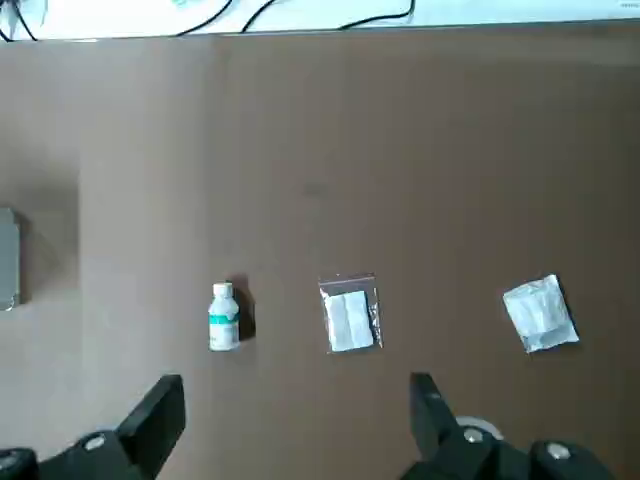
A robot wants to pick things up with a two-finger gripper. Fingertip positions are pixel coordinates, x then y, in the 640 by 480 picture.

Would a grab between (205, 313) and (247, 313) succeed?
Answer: Yes

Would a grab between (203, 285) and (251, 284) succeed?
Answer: No

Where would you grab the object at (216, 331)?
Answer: [[207, 314], [245, 313]]

